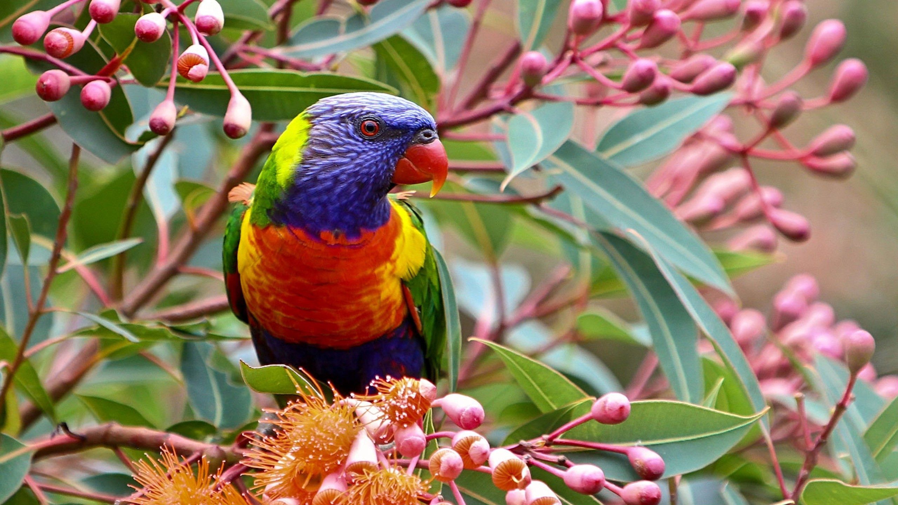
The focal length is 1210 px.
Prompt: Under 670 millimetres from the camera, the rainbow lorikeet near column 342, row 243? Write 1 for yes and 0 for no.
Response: 1

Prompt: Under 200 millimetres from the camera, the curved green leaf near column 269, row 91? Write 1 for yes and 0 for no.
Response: 0

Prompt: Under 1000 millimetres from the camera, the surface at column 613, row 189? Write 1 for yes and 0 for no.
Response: 1

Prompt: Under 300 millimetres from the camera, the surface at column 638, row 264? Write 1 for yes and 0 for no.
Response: 0

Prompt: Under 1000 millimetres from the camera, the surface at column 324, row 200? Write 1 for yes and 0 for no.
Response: 1

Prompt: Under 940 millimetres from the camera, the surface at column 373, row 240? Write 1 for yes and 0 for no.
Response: 1

